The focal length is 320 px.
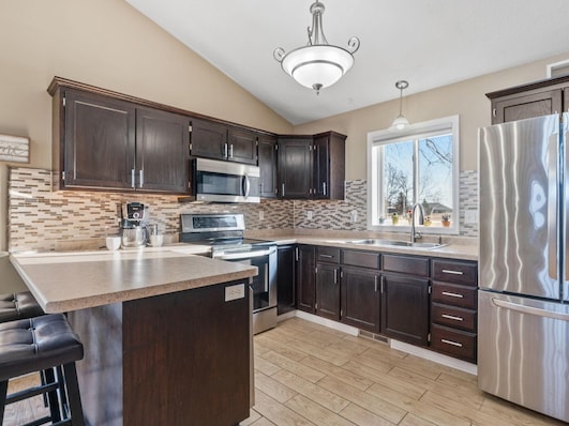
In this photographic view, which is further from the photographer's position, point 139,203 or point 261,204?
point 261,204

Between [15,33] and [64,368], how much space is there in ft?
8.40

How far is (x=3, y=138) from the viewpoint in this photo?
2379 mm

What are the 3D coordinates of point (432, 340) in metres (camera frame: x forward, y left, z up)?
(2.60, -1.22, -1.06)

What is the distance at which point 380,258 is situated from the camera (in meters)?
2.96

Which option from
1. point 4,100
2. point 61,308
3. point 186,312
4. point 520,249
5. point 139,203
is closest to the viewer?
point 61,308

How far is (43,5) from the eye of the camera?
102 inches

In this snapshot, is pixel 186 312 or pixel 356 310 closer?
pixel 186 312

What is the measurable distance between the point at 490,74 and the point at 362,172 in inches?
62.1

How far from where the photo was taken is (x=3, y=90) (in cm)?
242

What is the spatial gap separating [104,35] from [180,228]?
1.89 meters

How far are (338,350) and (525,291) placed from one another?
1.57 metres

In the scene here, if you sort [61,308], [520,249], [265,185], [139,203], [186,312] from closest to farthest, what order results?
1. [61,308]
2. [186,312]
3. [520,249]
4. [139,203]
5. [265,185]

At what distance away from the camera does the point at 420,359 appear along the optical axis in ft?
8.88

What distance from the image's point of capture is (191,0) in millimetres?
2786

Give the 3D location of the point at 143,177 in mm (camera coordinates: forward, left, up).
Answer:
(2817, 1228, 313)

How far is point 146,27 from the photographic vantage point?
3.13 meters

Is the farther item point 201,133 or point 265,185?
point 265,185

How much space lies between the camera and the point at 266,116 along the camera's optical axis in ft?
14.0

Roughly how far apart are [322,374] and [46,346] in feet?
6.09

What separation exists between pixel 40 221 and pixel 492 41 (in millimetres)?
3884

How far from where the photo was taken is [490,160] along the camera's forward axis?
2072mm

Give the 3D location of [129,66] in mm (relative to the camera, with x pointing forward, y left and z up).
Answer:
(3037, 1456, 1376)
